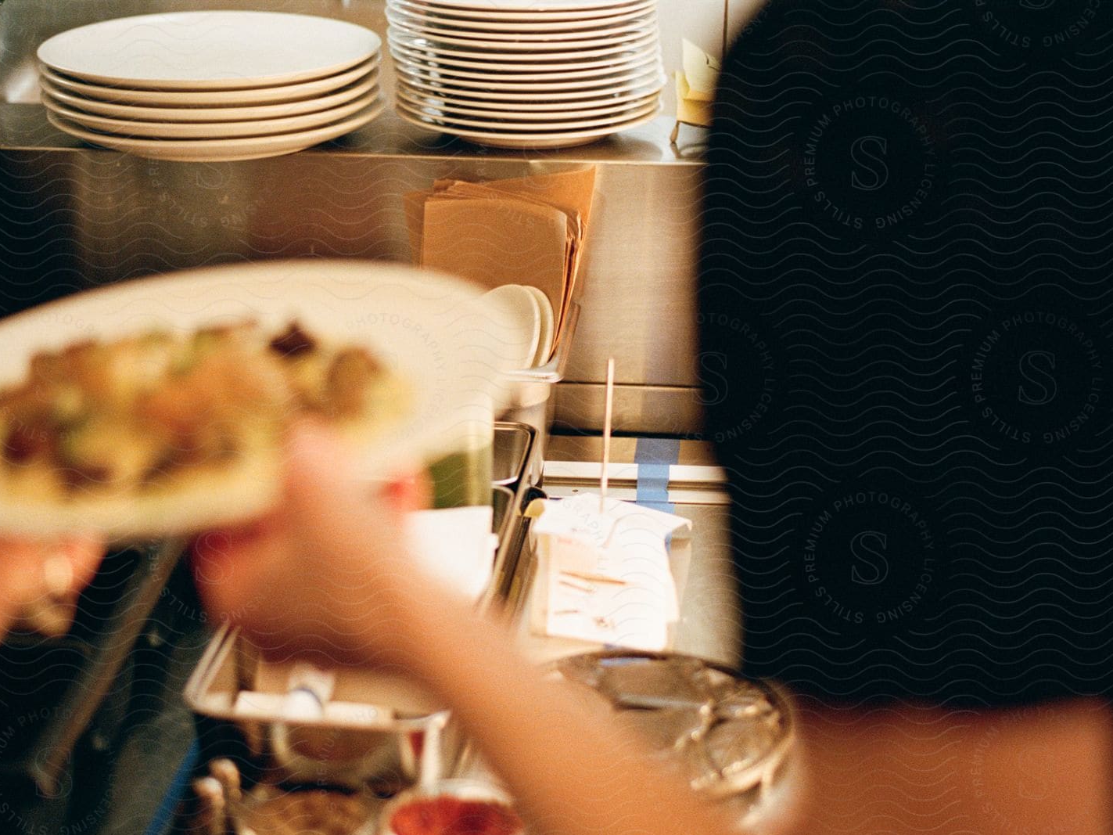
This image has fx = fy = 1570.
How far away from the viewer does the red spice in bowl near (454, 822) sit?
A) 106.1 cm
B) 198.0 cm

A) 106.1 cm

How far away from the viewer does the spot at (1014, 184) sit?
A) 33.3 cm
B) 126.6 cm
C) 246.9 cm
D) 64.9 cm

B) 126.6 cm

How far away from the viewer does the metal bowl lid near (695, 713) sit?
A) 117.1 cm
B) 219.9 cm

A) 117.1 cm

How far away from the viewer does the paper ticket on spike sit?
A) 486.2 cm
B) 248.3 cm
C) 126.8 cm

C) 126.8 cm

